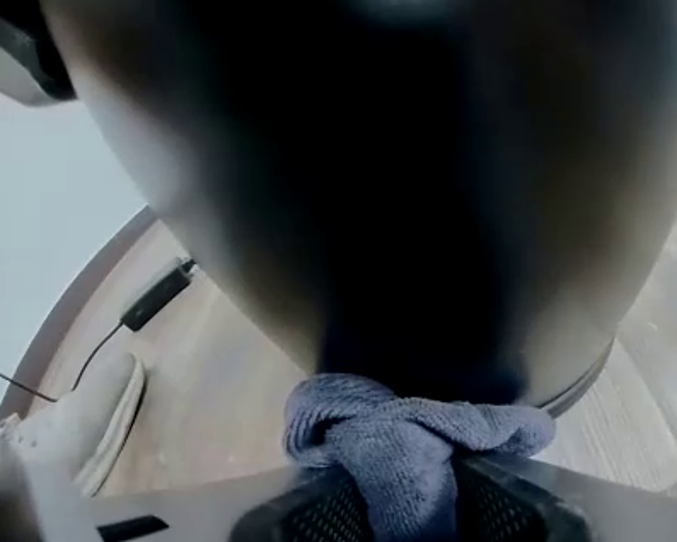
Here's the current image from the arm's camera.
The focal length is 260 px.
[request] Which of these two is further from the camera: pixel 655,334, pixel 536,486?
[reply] Pixel 655,334 is more distant.
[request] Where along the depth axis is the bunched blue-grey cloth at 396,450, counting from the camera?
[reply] That's 63mm.
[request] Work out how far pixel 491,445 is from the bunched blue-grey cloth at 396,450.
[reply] About 37mm.
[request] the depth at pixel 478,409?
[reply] Pixel 478,409 sits about 73mm away.
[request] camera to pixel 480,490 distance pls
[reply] Looks like 56mm.
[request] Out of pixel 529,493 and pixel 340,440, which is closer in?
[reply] That would be pixel 529,493.
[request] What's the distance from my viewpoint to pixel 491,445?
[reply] Pixel 491,445 sits about 65mm away.
